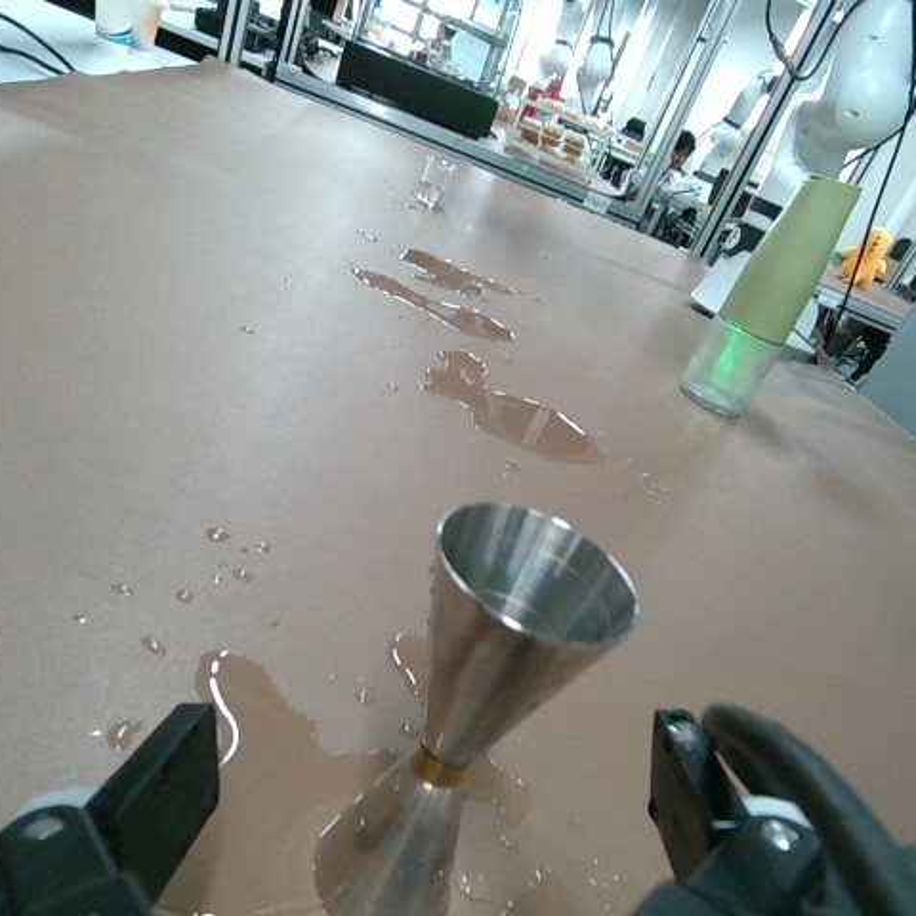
For the TCP to aim directly at the jigger located at (485, 676), the required in-plane correction is 1.1 centimetres to the right and 1.9 centimetres up.
The arm's lateral step to align the jaws with the puddle located at (275, 716) is 5.9 centimetres to the left.
Counting only the direction the gripper points, the puddle located at (275, 716) is ahead of the jaw tips by 8.1 centimetres.
